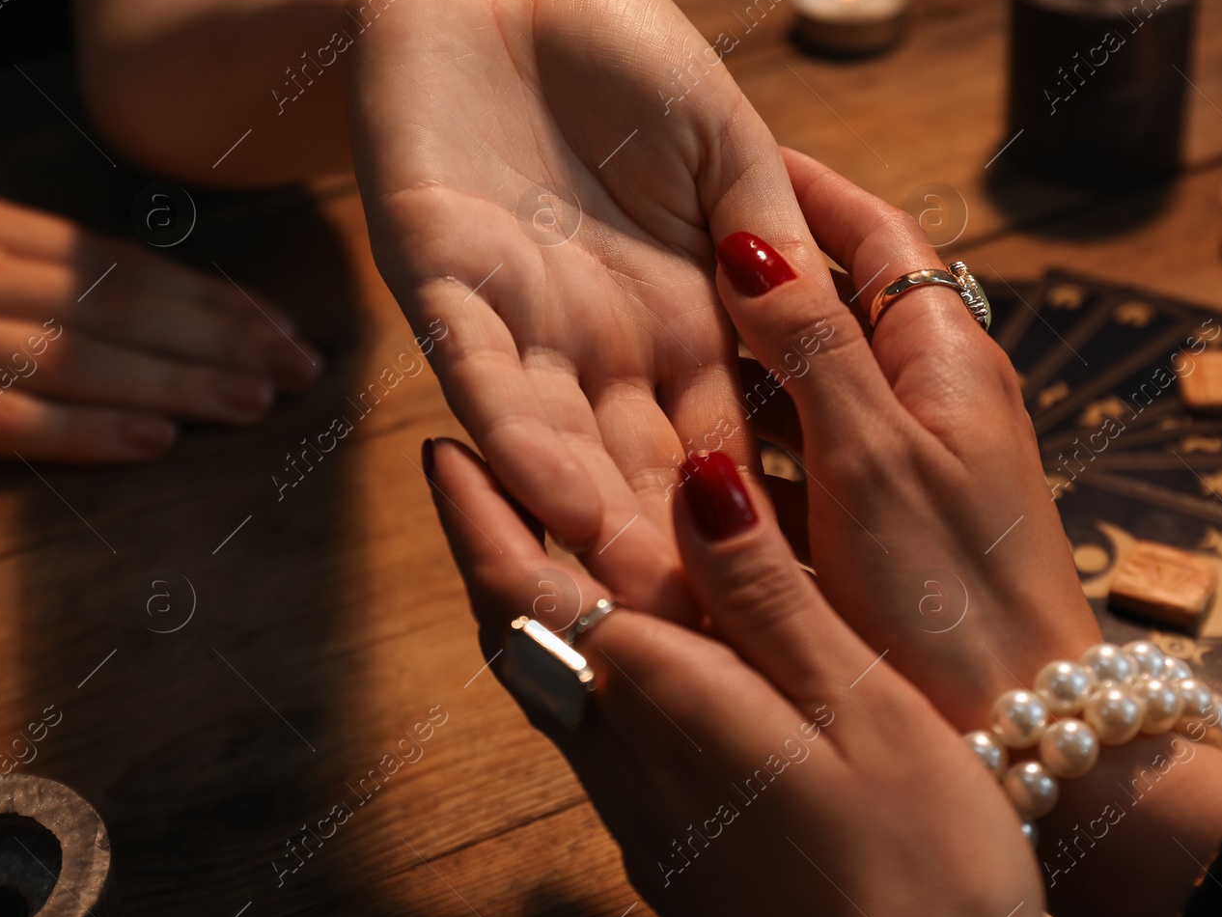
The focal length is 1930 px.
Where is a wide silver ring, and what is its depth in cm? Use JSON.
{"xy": [553, 665], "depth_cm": 37.8}
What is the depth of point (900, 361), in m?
0.43
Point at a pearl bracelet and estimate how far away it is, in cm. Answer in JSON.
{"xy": [1097, 721], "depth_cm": 40.7}
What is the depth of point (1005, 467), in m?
0.41
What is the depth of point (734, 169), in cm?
45.6
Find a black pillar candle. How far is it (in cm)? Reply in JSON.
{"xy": [1101, 57], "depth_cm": 55.9}
